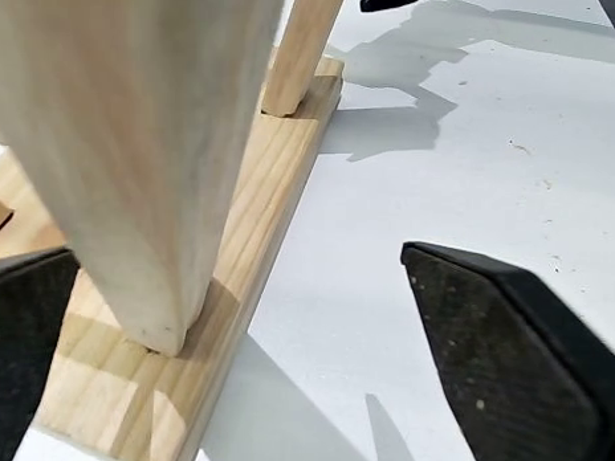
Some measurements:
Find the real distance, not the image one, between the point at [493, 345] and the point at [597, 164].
24.5 cm
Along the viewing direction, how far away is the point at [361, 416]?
15.3 cm
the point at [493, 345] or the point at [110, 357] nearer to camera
the point at [493, 345]
